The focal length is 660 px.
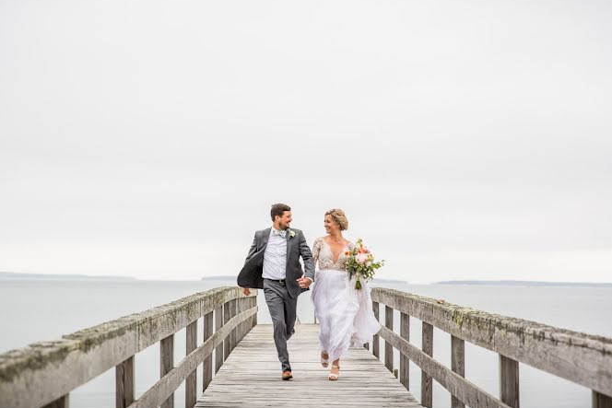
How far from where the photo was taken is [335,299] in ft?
25.0

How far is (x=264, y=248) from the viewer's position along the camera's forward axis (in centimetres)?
751

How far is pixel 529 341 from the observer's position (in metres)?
3.29

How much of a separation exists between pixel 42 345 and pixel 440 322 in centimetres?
343

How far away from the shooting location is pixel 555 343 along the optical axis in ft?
9.83

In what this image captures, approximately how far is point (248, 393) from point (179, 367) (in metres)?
1.87

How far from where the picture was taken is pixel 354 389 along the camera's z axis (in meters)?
6.93

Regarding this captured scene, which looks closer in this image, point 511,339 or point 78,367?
point 78,367

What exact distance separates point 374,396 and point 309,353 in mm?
3852

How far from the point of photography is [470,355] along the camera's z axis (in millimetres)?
35356

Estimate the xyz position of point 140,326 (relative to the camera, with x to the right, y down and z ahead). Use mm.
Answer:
(-961, 715, 3840)

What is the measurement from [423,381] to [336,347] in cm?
156

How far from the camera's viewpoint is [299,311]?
76.4m

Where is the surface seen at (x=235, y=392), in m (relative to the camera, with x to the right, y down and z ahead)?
(-0.71, 1.90, 6.66)

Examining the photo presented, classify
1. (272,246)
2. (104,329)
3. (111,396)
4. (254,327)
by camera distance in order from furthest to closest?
1. (111,396)
2. (254,327)
3. (272,246)
4. (104,329)

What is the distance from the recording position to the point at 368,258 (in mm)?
7449

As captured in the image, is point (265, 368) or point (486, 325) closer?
point (486, 325)

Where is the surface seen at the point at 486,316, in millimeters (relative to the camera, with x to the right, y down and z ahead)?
(1100, 689, 4068)

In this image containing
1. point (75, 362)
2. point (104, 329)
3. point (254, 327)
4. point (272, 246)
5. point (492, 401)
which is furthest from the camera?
point (254, 327)

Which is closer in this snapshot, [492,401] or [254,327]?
[492,401]

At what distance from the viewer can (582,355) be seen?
2.74 metres

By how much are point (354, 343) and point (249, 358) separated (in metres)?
2.01

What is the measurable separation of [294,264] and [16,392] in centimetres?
529
